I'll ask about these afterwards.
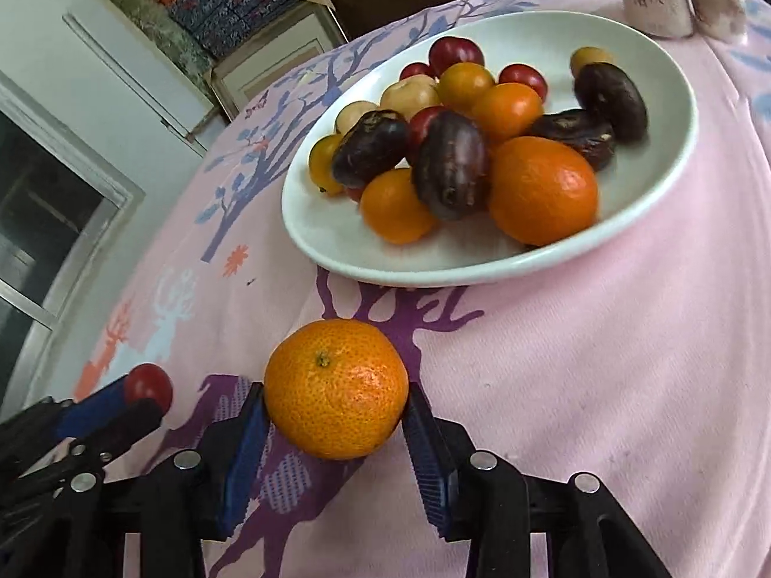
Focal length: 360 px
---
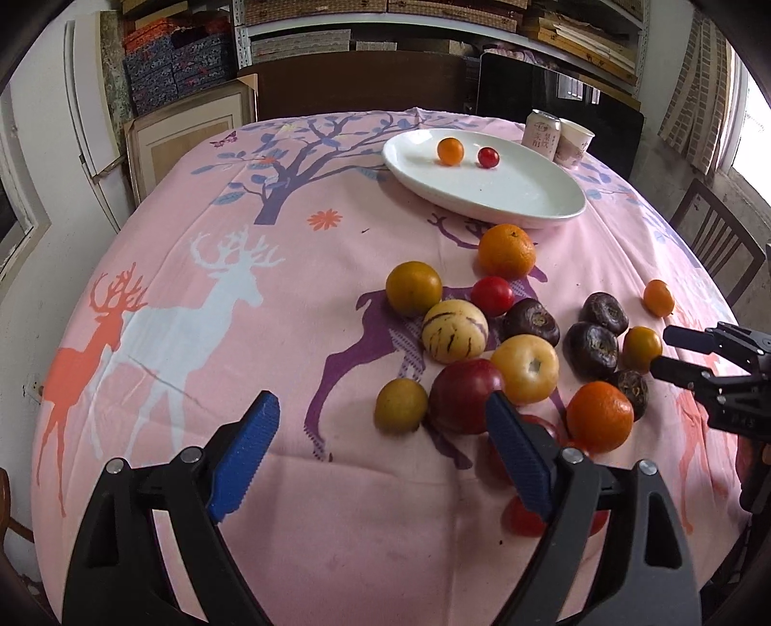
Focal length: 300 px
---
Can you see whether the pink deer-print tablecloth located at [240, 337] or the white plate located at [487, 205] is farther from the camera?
The white plate
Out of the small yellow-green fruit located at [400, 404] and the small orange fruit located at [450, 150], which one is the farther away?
The small orange fruit
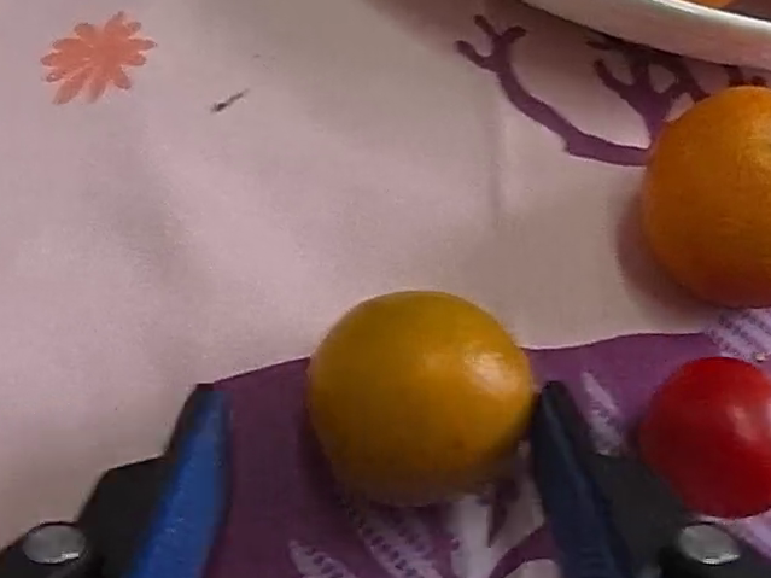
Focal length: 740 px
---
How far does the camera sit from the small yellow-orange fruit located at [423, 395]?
Approximately 107 mm
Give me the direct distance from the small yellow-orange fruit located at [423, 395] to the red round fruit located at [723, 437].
Approximately 54 mm
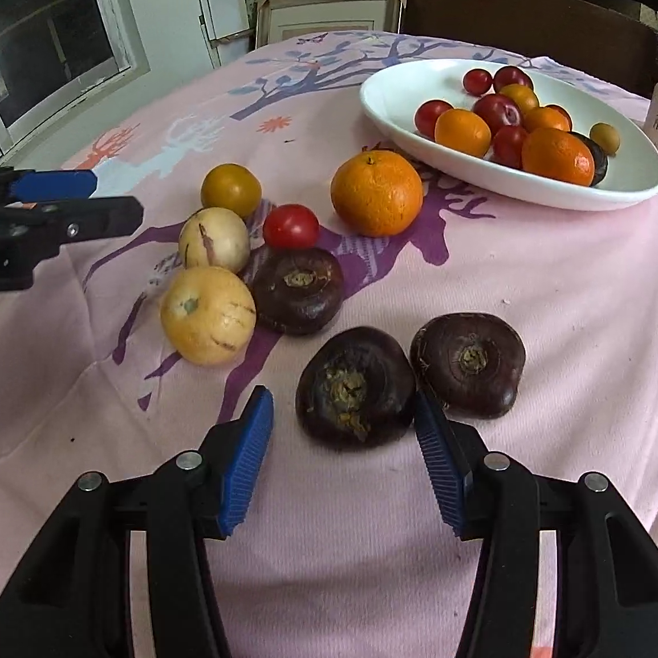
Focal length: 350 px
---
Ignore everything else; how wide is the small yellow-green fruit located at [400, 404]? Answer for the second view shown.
Approximately 26 mm
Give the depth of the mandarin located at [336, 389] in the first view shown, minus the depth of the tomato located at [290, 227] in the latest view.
-59 mm
